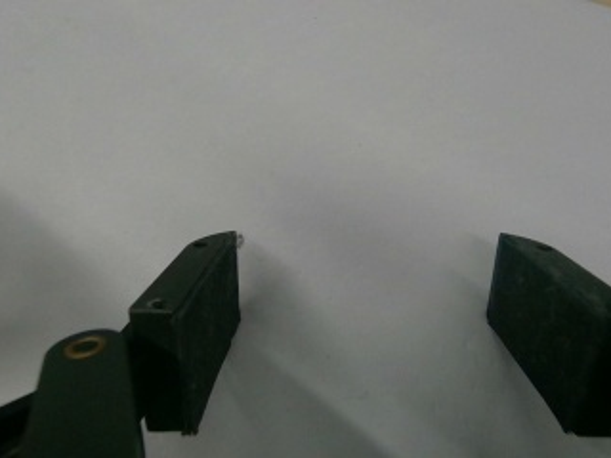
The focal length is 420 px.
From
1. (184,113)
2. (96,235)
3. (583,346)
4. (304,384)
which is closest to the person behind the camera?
(583,346)

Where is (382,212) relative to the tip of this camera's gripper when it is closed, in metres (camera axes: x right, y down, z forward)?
(0.009, -0.011, 0.009)

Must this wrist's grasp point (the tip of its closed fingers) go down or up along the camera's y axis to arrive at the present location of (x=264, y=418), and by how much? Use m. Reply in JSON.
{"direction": "down", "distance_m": 0.036}

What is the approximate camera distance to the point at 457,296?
10.6 cm

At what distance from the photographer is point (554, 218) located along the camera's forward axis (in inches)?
4.58

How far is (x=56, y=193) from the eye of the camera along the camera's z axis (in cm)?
13.1

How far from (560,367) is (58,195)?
0.452 feet

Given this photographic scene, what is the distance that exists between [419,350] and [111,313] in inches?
3.08

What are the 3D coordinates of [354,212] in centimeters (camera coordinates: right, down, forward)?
(1.4, -0.5, 12.1)

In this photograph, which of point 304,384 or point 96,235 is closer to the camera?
point 304,384

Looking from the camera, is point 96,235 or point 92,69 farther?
point 92,69

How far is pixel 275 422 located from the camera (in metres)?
0.093

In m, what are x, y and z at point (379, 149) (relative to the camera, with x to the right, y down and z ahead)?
(0.024, -0.026, 0.133)

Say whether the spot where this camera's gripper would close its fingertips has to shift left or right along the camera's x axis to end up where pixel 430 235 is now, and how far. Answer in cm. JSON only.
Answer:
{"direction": "right", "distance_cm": 2.1}

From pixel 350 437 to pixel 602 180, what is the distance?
106 millimetres

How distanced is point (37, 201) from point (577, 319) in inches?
5.61

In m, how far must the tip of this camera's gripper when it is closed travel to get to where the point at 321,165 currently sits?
0.034

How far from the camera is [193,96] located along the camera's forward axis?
150 millimetres

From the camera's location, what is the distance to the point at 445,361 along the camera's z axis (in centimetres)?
9.7

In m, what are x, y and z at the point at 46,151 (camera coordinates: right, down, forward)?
(-0.085, -0.026, 0.140)

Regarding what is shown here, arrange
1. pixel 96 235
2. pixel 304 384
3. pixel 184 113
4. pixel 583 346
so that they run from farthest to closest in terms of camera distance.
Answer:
pixel 184 113 > pixel 96 235 > pixel 304 384 > pixel 583 346

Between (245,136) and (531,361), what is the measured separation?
0.105 metres

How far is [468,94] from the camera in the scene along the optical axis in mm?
144

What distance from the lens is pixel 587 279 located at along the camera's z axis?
0.067 metres

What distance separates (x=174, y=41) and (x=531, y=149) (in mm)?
140

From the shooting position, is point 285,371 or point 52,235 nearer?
point 285,371

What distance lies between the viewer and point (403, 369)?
9.7cm
